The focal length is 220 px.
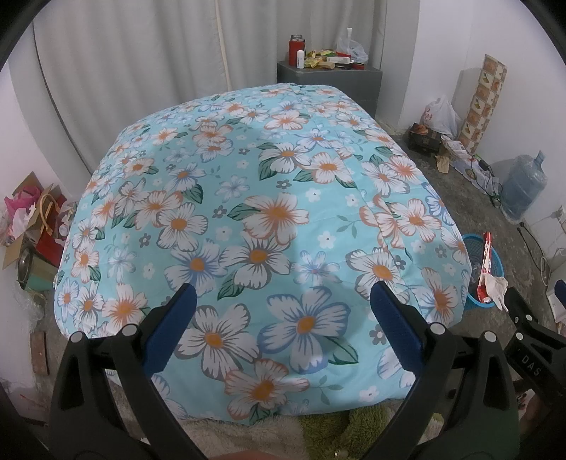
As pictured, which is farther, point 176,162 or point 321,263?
point 176,162

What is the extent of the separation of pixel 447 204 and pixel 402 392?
1.066 metres

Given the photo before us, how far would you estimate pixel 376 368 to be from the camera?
13.1cm

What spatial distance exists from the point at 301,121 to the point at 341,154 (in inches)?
4.45

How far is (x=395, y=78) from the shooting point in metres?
0.991

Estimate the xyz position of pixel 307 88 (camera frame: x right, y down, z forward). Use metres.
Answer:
(0.061, -0.367, 0.499)

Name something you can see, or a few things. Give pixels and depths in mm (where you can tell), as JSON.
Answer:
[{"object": "wastebasket", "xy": [475, 247]}, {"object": "floral bedspread", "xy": [247, 219], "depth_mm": 233}]

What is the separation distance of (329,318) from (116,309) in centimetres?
22.0

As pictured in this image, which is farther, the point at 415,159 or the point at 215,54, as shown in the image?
the point at 415,159

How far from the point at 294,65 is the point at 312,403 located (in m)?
1.266

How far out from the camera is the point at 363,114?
398 millimetres

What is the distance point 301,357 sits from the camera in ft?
0.459

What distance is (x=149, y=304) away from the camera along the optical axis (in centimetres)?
17.7

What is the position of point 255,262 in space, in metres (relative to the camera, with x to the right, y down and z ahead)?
(-0.027, 0.035, 0.204)

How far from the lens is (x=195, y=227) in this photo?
22.9 centimetres

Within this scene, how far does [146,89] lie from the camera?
82.5cm

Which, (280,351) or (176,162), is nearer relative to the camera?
(280,351)

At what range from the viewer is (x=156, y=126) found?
15.82 inches
